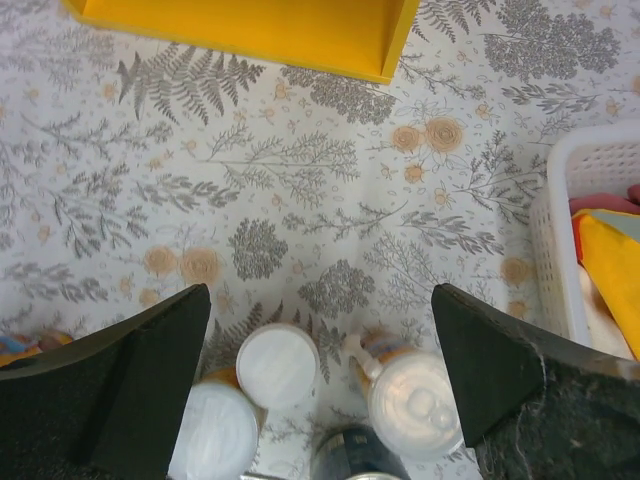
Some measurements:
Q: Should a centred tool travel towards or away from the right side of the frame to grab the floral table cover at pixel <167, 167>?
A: away from
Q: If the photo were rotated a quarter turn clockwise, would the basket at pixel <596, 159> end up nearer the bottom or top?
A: bottom
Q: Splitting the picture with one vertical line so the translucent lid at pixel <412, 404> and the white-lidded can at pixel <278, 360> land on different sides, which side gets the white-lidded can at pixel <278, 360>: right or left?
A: left
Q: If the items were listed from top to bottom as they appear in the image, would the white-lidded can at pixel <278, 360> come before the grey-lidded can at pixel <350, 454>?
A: yes
